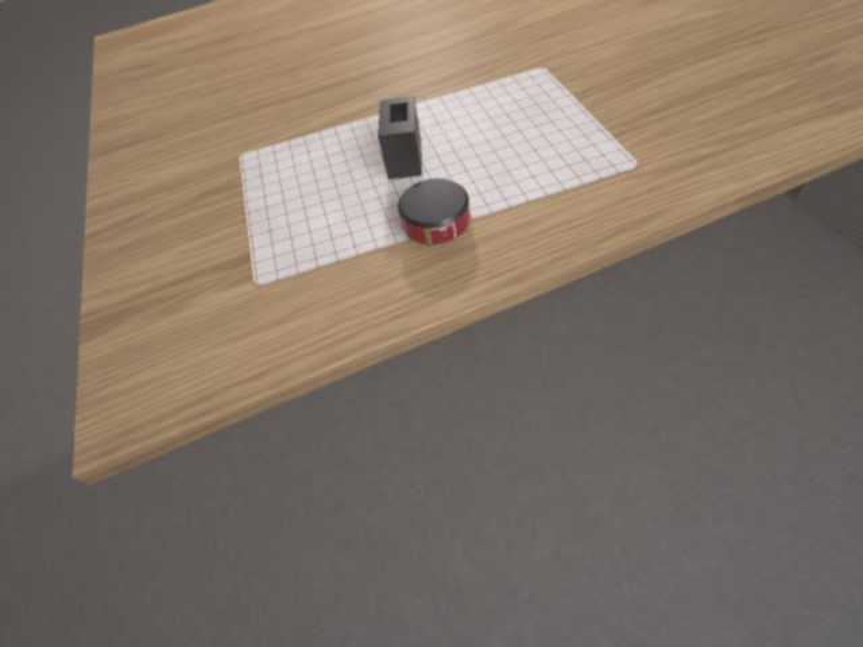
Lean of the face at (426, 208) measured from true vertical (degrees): 90
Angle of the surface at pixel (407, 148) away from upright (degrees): 0
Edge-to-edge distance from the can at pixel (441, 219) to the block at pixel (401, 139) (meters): 0.05
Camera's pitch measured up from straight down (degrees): 35
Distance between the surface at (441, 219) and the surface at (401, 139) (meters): 0.14
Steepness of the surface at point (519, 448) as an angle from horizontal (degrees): 0
